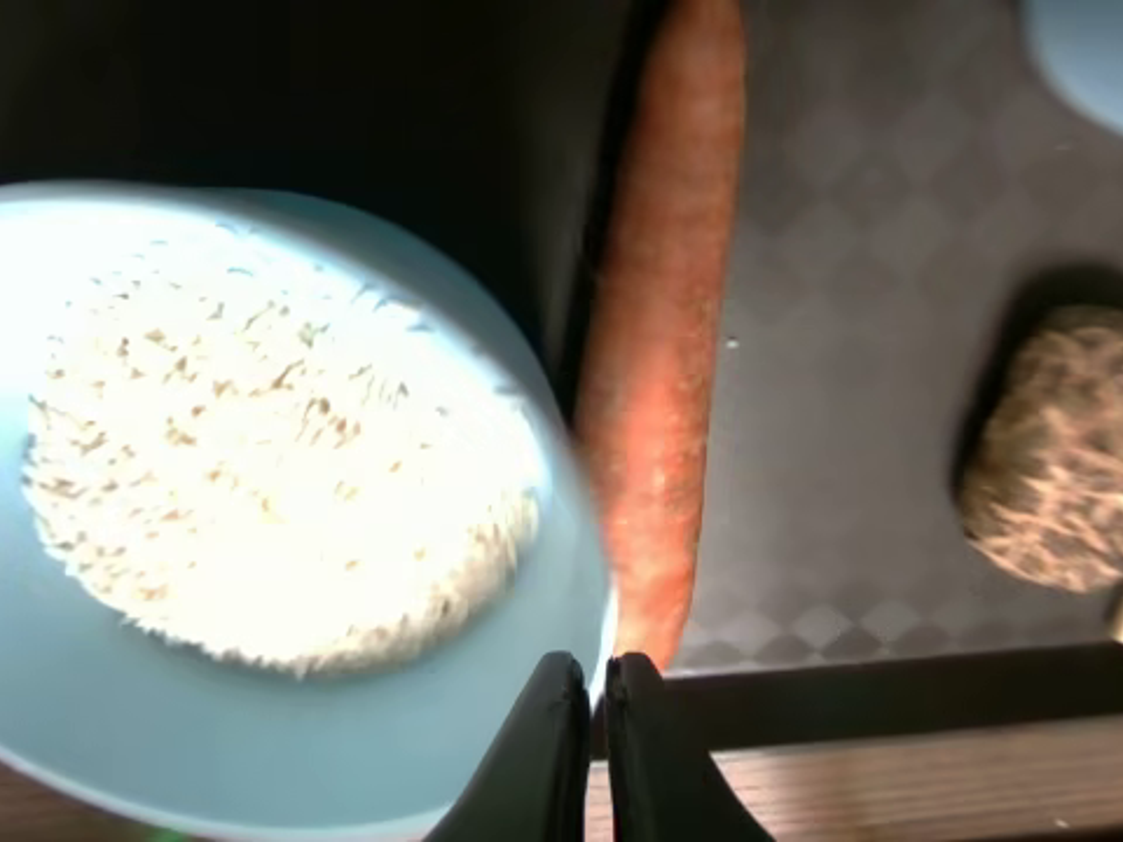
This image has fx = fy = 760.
Operator: To move the black tray at (941, 199) toward the middle of the image, do I slide it left or right?
A) left
B) right
Robot: A
Operator: If the robot turned its wrist camera as little as possible so that the black tray at (941, 199) ended up dead centre, would it turn right or left?
A) right
B) left
Robot: A
Operator: In a right-to-left scan of the image, is the light-blue bowl at (223, 749) met before or after the midpoint?
A) after
B) before
Robot: A
